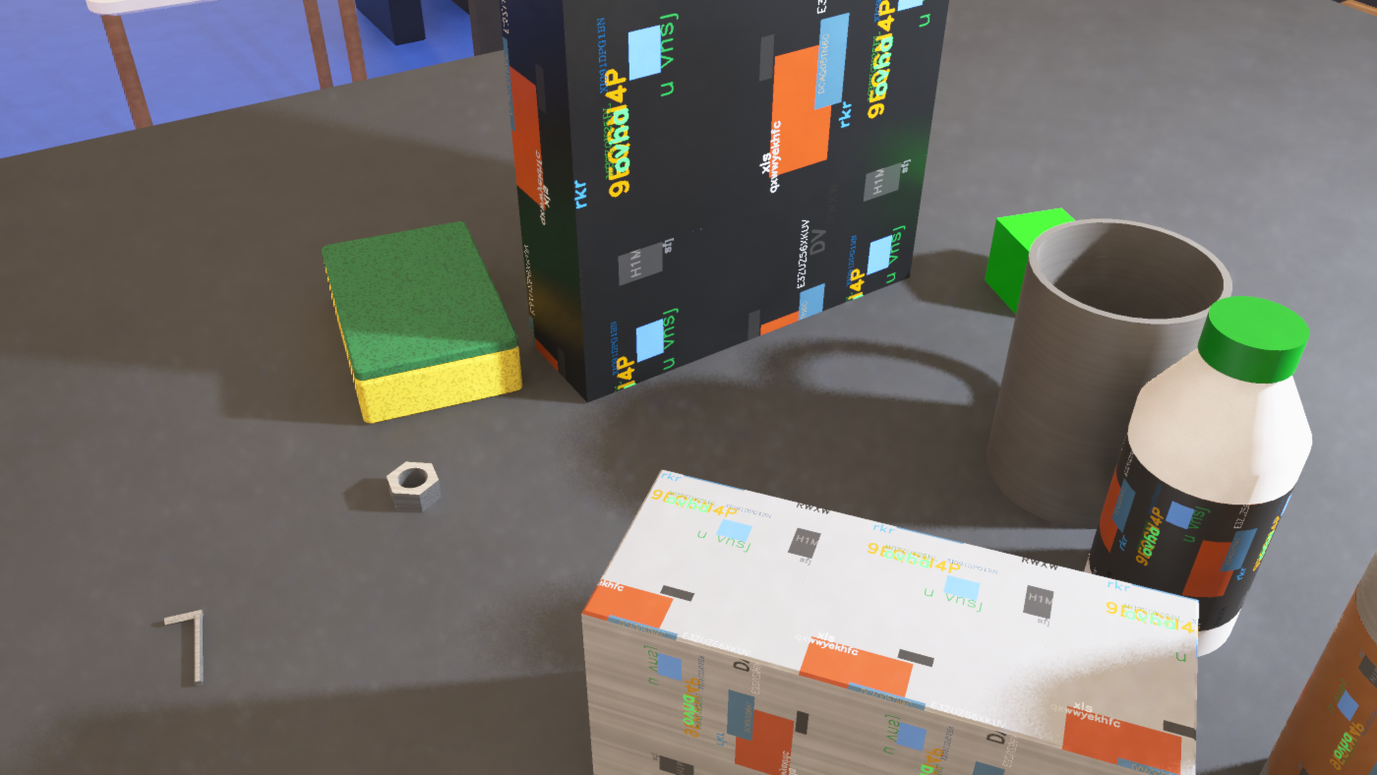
Is the sponge at (421, 322) more than 4 cm in width? True or false? Answer: True.
Which one is more in the foreground, the sponge at (421, 322) or the mug? Answer: mug
Is the hex key nearer the camera than the nut, or is it the reverse? Answer: hex key
